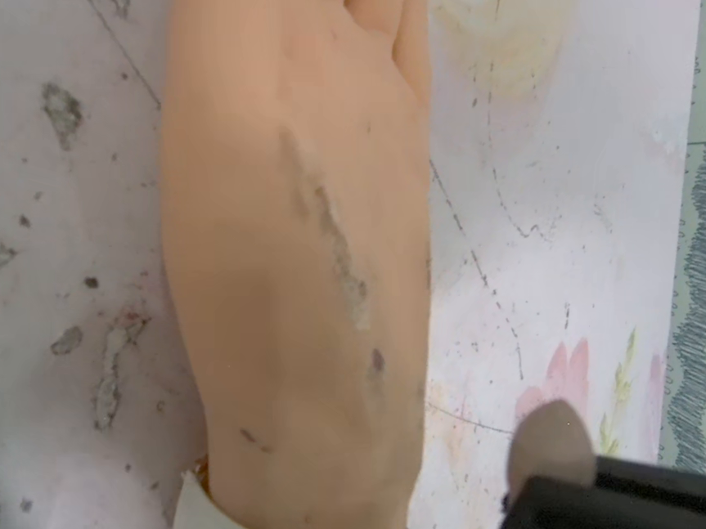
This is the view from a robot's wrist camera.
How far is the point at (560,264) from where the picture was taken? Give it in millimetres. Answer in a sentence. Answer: In this image, the depth of the point at (560,264) is roughly 292 millimetres.
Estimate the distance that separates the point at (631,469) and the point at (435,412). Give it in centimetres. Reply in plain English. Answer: Straight-line distance, the point at (631,469) to the point at (435,412): 12.3 centimetres.
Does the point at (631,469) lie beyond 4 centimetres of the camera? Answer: yes
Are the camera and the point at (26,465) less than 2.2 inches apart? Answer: no
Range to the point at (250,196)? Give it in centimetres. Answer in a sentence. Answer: The estimated depth of the point at (250,196) from the camera is 8.9 centimetres.
